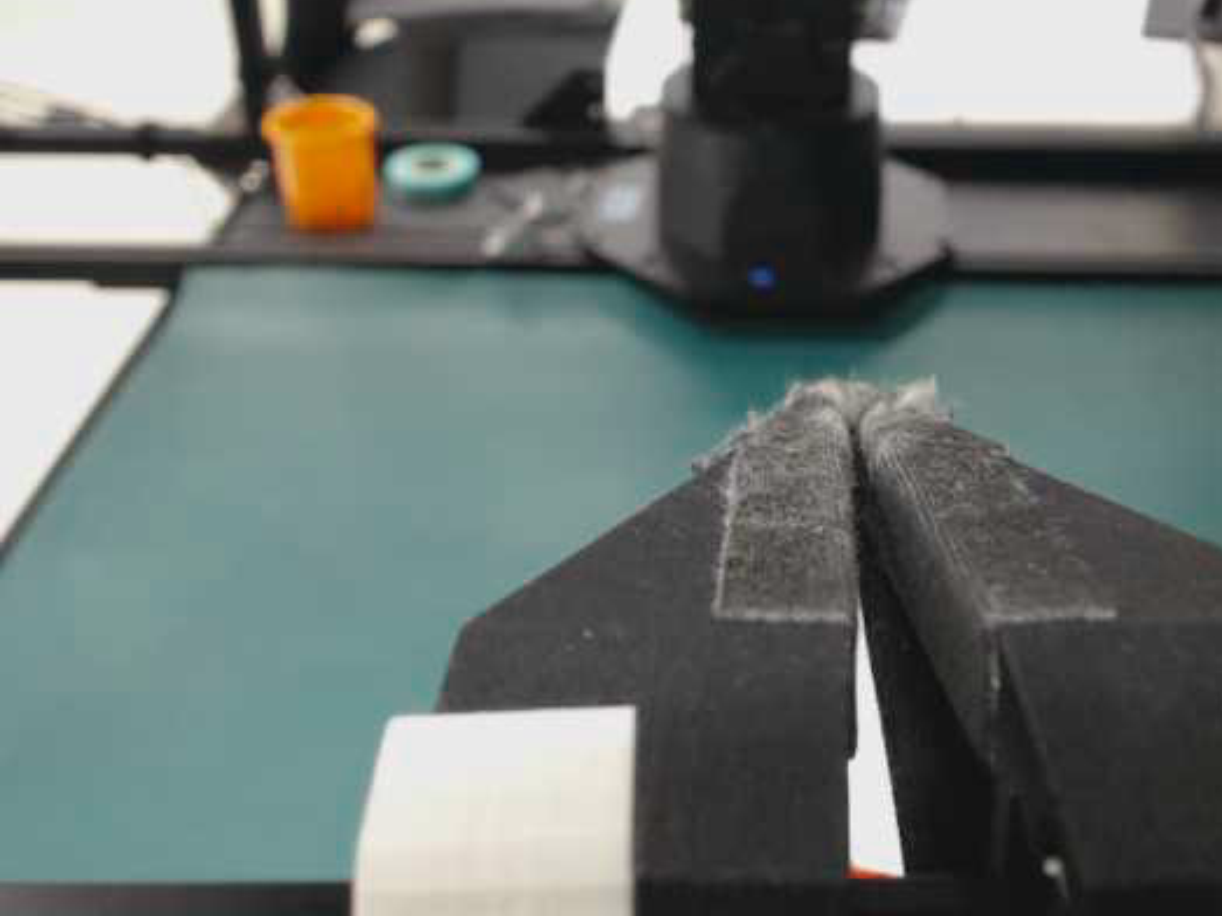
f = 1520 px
Operator: Give the true size of the orange cup at column 323, row 160 along its longest axis. Reply in plain English.
Robot: around 8.2 cm
Operator: Tell me the width of the orange cup at column 323, row 160 in the real world. Reply in plain English.
Robot: Looks like 5.9 cm.
